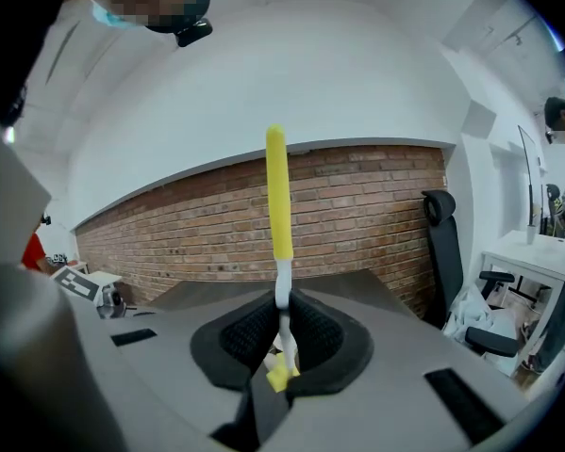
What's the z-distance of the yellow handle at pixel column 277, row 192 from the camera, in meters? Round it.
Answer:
~0.09 meters
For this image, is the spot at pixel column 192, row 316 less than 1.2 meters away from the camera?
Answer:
yep
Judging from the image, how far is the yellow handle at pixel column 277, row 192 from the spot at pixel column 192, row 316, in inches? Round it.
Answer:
~27 inches
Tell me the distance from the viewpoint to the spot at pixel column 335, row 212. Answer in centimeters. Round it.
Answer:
~71 centimeters
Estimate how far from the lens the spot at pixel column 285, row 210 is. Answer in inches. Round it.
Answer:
~4 inches
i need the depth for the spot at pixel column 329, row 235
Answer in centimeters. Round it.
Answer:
~72 centimeters
